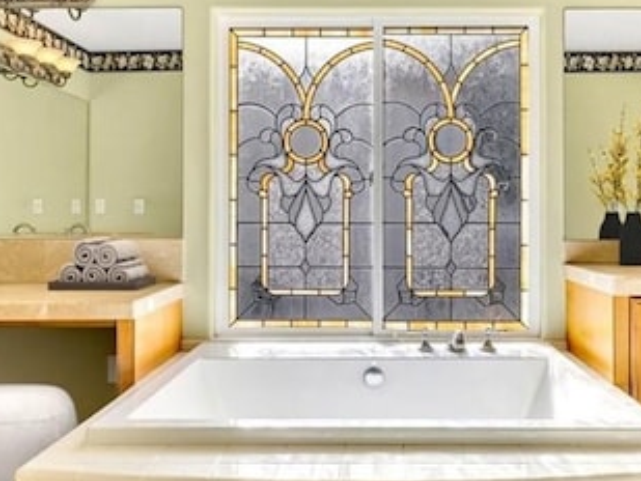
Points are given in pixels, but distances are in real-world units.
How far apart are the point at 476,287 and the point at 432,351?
19.2 inches

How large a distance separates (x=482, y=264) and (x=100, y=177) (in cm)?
161

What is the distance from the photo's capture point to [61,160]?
126 inches

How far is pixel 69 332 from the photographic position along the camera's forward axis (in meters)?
3.32

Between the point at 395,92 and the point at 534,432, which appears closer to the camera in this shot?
the point at 534,432

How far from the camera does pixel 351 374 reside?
2733mm

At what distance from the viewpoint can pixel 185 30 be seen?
3084 mm

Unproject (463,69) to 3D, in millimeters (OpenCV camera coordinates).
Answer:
(587, -699, 3100)

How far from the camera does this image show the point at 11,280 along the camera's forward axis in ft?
10.7

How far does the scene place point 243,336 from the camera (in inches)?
124

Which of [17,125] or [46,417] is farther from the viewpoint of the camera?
[17,125]

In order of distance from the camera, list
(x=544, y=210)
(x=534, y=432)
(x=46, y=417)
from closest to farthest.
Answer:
(x=534, y=432) < (x=46, y=417) < (x=544, y=210)

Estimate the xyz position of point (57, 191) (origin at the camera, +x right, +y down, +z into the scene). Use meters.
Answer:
(-1.08, -0.20, 3.22)

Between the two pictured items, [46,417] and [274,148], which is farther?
[274,148]

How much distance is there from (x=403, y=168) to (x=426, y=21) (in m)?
0.60

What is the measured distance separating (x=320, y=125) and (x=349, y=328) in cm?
84

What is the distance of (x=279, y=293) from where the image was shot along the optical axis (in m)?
3.19

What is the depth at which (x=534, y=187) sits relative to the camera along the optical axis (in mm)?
3060

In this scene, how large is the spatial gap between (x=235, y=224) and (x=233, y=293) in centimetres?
28

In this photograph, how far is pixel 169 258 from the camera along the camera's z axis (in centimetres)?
317

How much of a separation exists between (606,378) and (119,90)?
217cm

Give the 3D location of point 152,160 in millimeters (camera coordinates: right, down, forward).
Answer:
(-677, -326, 3149)

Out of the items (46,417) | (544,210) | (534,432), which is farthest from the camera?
(544,210)
